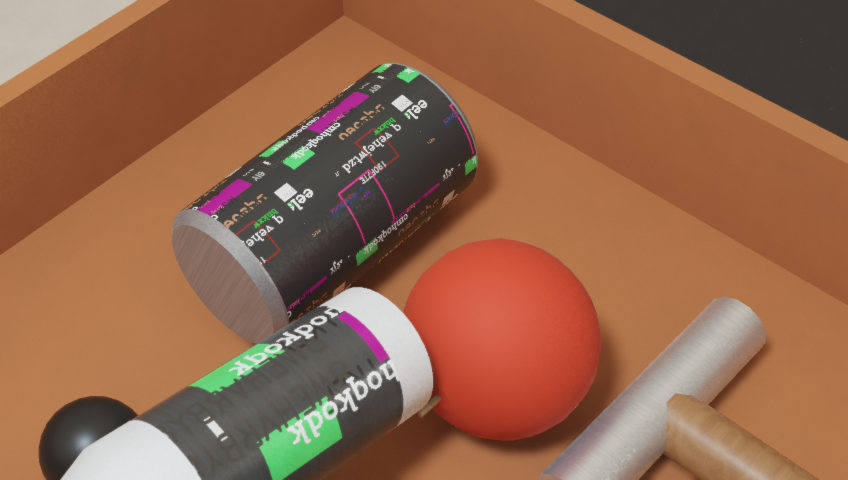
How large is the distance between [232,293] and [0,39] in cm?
123.6

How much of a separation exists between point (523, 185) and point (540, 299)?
0.472ft

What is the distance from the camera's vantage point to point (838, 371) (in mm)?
528

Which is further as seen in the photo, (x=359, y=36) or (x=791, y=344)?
(x=359, y=36)

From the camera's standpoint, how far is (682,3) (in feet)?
2.803

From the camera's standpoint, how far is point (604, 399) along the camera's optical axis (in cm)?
52.1

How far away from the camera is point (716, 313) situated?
0.516m

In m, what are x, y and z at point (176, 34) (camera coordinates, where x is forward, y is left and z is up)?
(0.591, 0.111, 0.092)

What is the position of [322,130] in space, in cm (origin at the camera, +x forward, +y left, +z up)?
(53.0, 4.1, 4.4)

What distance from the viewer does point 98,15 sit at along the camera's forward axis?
1663mm

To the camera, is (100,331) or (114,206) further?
(114,206)

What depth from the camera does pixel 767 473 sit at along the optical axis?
1.537 ft

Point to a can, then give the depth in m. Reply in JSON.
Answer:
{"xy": [325, 201], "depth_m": 0.511}

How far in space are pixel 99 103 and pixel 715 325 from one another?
279mm

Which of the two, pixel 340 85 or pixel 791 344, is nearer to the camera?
pixel 791 344

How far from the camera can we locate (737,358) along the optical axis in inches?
20.02

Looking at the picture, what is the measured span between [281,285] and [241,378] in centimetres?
7.9

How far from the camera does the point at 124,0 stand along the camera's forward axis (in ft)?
5.519
